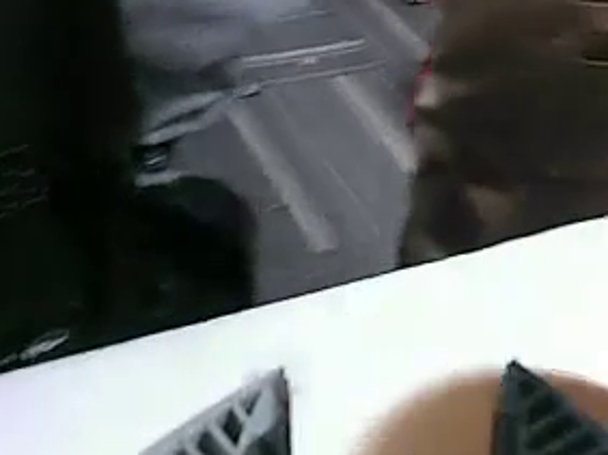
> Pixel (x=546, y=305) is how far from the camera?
I'd say 49 centimeters.
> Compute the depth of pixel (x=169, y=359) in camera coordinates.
Estimated at 48 centimeters.
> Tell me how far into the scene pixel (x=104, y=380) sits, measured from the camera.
Roughly 48 centimeters.
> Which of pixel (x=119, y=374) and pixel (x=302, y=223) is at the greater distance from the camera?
Probably pixel (x=302, y=223).
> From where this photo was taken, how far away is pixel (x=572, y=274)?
Depth: 51 centimeters.
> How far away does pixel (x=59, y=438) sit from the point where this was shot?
It's roughly 46 centimeters from the lens.
